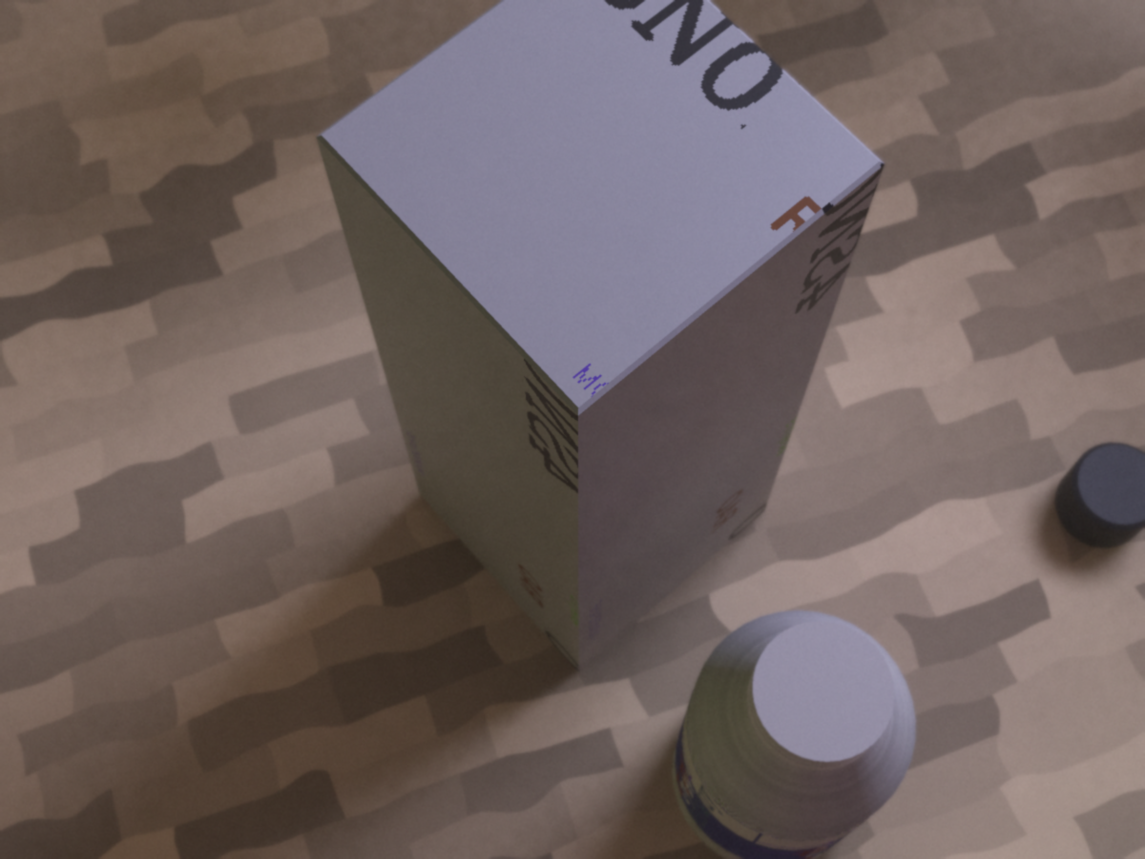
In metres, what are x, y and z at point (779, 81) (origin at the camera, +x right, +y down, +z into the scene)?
(0.037, -0.062, 0.295)

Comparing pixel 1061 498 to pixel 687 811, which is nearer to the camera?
pixel 687 811

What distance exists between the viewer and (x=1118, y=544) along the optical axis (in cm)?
47.1

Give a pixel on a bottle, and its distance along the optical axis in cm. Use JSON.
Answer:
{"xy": [792, 737], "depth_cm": 34.5}

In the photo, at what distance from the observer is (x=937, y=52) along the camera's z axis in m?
0.534

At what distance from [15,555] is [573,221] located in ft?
0.853

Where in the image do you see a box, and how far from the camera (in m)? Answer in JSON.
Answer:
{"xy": [597, 288], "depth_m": 0.281}

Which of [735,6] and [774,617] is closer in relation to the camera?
[774,617]

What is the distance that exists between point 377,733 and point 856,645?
0.161 m

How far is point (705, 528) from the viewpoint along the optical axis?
0.433 metres

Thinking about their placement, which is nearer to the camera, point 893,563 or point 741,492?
point 741,492

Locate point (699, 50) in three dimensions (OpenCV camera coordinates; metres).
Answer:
(0.023, -0.069, 0.297)

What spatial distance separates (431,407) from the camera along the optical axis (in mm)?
374

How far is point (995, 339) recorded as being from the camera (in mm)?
498

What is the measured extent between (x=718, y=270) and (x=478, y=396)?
0.216 ft

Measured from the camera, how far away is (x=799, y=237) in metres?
0.286

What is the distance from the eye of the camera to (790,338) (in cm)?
33.9

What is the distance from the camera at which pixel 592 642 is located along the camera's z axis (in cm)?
44.2

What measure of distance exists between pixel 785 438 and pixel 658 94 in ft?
0.471
